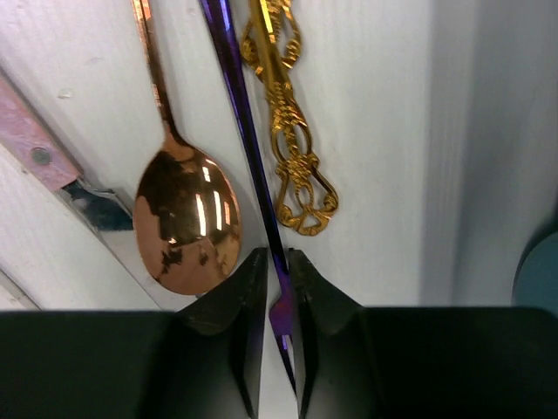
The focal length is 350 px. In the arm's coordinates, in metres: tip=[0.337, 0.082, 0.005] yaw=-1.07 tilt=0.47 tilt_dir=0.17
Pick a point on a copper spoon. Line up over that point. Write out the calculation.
Copper spoon: at (187, 228)
Going straight down, the gripper lands at: (276, 256)
Offset right in the image ≈ -0.033 m
Offset up in the image ≈ 0.023 m
Image right, in the arm's axes = (cos(yaw), sin(yaw)) = (cos(-1.07), sin(-1.07)) = (0.480, -0.877)
Image up, in the arm's axes = (-sin(yaw), cos(yaw)) = (0.877, 0.480)
Move = offset right · image right + offset up · image up = -0.033 · (0.480, -0.877) + 0.023 · (0.877, 0.480) = (0.004, 0.040) m
New position = tip + move = (0.337, 0.082) + (0.004, 0.040) = (0.341, 0.122) m
Distance to move = √(0.004² + 0.040²) = 0.040 m
Already lined up (within 0.02 m)? 0.040 ≥ 0.02, so no
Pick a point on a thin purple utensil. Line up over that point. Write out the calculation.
Thin purple utensil: at (237, 113)
Going straight down, the gripper lands at: (276, 256)
Offset right in the image ≈ -0.013 m
Offset up in the image ≈ 0.060 m
Image right, in the arm's axes = (cos(yaw), sin(yaw)) = (cos(-1.07), sin(-1.07)) = (0.480, -0.877)
Image up, in the arm's axes = (-sin(yaw), cos(yaw)) = (0.877, 0.480)
Move = offset right · image right + offset up · image up = -0.013 · (0.480, -0.877) + 0.060 · (0.877, 0.480) = (0.046, 0.040) m
New position = tip + move = (0.337, 0.082) + (0.046, 0.040) = (0.383, 0.122) m
Distance to move = √(0.046² + 0.040²) = 0.061 m
Already lined up (within 0.02 m)? 0.061 ≥ 0.02, so no
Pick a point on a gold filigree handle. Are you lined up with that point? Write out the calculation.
Gold filigree handle: at (288, 131)
Going straight down, the gripper lands at: (276, 256)
Offset right in the image ≈ 0.005 m
Offset up in the image ≈ 0.054 m
Image right, in the arm's axes = (cos(yaw), sin(yaw)) = (cos(-1.07), sin(-1.07)) = (0.480, -0.877)
Image up, in the arm's axes = (-sin(yaw), cos(yaw)) = (0.877, 0.480)
Move = offset right · image right + offset up · image up = 0.005 · (0.480, -0.877) + 0.054 · (0.877, 0.480) = (0.050, 0.022) m
New position = tip + move = (0.337, 0.082) + (0.050, 0.022) = (0.387, 0.104) m
Distance to move = √(0.050² + 0.022²) = 0.055 m
Lined up (within 0.02 m)? 0.055 ≥ 0.02, so no
